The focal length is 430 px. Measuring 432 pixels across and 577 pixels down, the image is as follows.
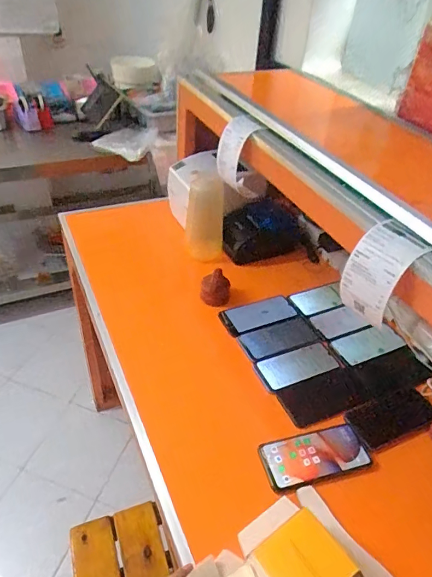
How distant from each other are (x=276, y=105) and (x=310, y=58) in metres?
0.143

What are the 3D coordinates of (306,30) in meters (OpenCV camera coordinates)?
(0.228, -0.650, 1.089)

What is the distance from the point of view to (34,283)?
1.887m

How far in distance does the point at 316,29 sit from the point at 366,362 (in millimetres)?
833

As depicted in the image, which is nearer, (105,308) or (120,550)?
(120,550)

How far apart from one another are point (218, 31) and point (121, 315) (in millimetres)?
1059

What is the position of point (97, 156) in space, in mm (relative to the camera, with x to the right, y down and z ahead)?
(-439, -490, 1600)

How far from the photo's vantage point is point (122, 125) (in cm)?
158.8

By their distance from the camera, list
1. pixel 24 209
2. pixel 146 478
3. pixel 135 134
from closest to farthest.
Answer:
pixel 146 478 → pixel 135 134 → pixel 24 209

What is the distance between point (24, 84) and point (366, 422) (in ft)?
6.835

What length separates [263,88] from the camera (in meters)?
1.133

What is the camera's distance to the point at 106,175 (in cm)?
170.2

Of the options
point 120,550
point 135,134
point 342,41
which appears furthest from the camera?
point 135,134

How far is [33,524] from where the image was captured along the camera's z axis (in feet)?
4.340

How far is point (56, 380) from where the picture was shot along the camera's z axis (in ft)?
5.546

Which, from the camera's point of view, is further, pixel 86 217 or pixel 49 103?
pixel 49 103

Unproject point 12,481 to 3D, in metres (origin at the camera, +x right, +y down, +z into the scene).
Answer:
(-0.676, 0.640, 1.432)

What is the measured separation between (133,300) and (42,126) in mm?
911

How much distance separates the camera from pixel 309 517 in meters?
0.532

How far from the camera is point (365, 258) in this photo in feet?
1.893

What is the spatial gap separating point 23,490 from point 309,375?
1.126 meters

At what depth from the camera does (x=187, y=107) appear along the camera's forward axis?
3.318ft
